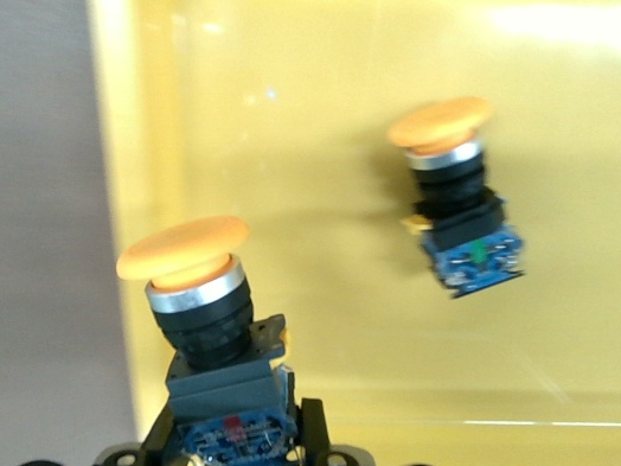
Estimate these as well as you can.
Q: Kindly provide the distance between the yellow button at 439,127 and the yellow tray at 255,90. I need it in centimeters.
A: 7.8
